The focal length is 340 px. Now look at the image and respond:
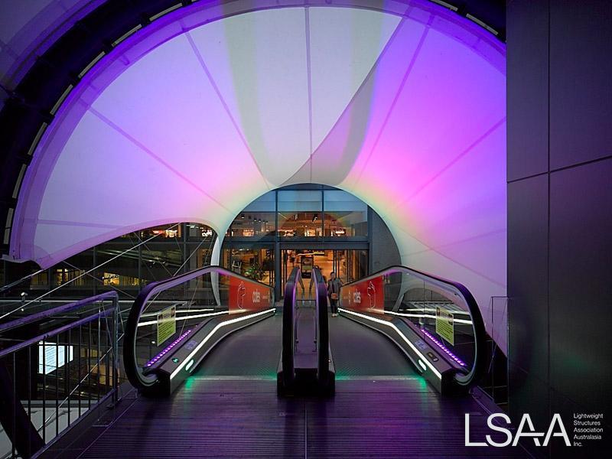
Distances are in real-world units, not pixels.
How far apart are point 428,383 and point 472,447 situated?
40.2 inches

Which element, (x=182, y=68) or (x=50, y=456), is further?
(x=182, y=68)

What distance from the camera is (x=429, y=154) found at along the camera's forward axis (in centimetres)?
764

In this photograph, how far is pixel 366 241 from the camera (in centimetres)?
1512

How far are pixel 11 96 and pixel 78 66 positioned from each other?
2.71 feet

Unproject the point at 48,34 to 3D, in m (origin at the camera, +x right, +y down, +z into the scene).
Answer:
(-2.94, -2.22, 3.88)

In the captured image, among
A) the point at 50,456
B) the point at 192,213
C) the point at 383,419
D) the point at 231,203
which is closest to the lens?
the point at 50,456

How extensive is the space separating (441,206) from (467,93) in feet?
11.2

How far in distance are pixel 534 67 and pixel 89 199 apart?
6.33 metres

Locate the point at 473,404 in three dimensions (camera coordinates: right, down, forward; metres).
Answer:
(1.46, 1.52, 2.96)

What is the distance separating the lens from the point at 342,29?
16.8ft

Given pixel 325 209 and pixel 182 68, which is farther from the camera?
pixel 325 209

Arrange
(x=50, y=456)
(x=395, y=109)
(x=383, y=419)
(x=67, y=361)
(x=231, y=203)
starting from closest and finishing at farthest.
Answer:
(x=50, y=456), (x=383, y=419), (x=67, y=361), (x=395, y=109), (x=231, y=203)

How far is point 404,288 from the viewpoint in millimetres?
13539

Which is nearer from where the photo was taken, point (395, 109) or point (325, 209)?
point (395, 109)

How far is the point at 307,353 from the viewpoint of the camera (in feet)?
11.9

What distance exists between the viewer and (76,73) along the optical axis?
171 inches

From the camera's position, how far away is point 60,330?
2.39m

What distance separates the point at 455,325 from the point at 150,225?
22.5ft

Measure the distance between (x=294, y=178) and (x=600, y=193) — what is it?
1084 cm

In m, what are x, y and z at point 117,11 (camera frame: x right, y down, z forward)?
(-2.30, -2.66, 4.15)

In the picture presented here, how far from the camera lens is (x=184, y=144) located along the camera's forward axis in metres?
7.21

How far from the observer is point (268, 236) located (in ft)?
50.2
